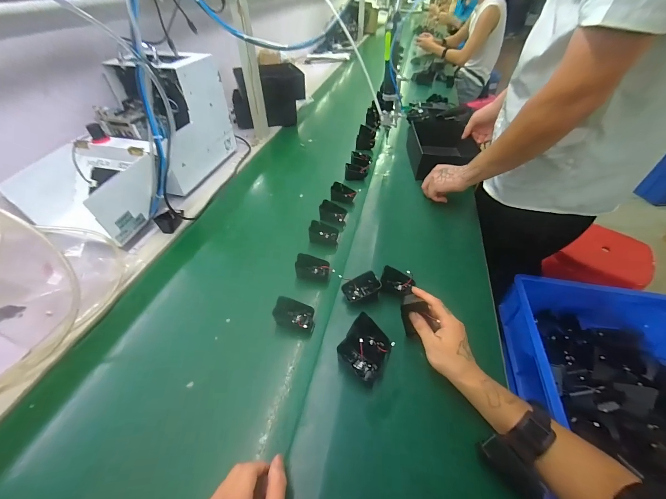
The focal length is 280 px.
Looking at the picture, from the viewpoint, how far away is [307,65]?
1793 mm

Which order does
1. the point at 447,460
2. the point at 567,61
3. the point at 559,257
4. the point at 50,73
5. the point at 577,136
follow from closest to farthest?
the point at 447,460 → the point at 567,61 → the point at 577,136 → the point at 50,73 → the point at 559,257

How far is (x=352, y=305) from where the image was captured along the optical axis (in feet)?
1.72

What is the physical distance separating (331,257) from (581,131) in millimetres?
520

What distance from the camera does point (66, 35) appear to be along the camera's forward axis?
1.976 feet

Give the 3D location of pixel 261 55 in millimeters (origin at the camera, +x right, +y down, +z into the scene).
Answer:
(-339, -913, 1328)

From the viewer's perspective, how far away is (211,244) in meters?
0.64

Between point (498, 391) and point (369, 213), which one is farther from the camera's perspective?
point (369, 213)

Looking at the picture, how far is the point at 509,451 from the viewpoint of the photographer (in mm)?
349

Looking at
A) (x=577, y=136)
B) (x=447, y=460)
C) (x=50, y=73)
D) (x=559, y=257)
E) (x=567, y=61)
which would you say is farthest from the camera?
(x=559, y=257)

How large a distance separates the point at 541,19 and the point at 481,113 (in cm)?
31.8

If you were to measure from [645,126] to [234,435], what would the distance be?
86.6 centimetres

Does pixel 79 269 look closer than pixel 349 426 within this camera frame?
No

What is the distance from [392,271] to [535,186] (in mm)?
370

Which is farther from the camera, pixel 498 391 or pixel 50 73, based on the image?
pixel 50 73

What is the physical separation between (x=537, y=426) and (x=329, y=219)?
1.731 ft

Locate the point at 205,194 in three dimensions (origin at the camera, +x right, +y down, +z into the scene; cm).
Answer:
(-34.8, -15.1, 77.2)

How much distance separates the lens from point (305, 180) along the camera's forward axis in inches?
32.90

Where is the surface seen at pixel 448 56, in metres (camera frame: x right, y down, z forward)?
(0.714, -1.194, 1.742)

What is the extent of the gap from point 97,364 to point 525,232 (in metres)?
0.95

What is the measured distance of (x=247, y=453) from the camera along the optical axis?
1.561ft

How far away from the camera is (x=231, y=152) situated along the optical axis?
2.954 feet

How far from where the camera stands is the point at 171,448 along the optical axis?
0.43m
